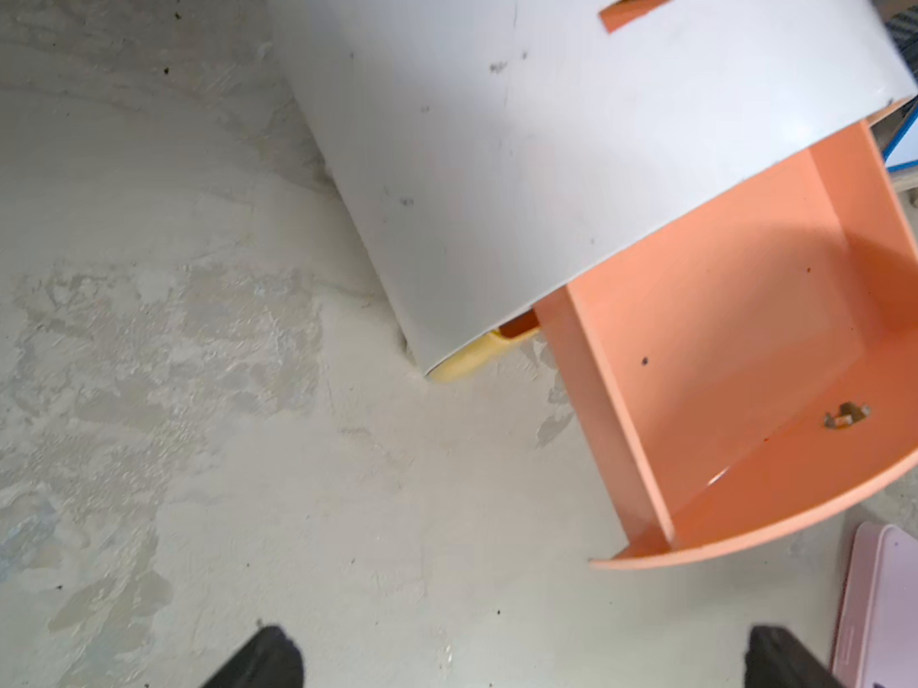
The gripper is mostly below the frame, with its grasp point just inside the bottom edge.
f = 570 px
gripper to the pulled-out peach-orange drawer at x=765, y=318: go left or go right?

right

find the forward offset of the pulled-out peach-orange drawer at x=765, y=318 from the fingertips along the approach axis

6.3 inches

